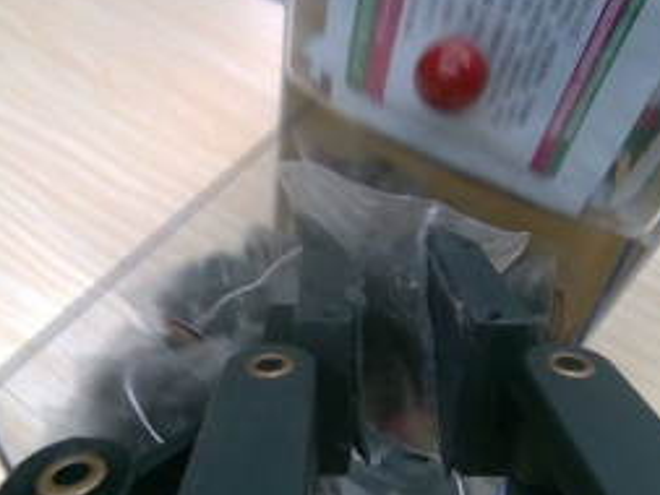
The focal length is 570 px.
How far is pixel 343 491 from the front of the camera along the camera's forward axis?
154mm

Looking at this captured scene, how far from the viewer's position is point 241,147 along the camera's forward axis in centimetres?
32.1

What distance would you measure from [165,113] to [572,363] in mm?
308

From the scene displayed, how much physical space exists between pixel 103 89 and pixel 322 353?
31.8 cm

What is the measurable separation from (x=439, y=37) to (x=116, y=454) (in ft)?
0.38

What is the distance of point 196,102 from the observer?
0.34 metres

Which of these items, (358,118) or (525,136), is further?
(358,118)

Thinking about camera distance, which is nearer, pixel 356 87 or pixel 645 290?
pixel 356 87

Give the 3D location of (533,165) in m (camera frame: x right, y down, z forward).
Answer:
(0.052, -0.021, 0.145)

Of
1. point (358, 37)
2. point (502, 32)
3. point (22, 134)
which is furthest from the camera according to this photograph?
point (22, 134)

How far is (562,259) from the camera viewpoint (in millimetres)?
186

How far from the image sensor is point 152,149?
31.1 centimetres

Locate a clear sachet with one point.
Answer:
(395, 235)

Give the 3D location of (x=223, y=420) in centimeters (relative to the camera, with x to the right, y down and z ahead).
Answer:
(-1.1, 1.8, 6.1)

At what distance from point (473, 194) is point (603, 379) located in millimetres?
103

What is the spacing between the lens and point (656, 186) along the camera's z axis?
142 mm

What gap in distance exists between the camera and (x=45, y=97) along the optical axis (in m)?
0.33

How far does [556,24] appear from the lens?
12.1 centimetres
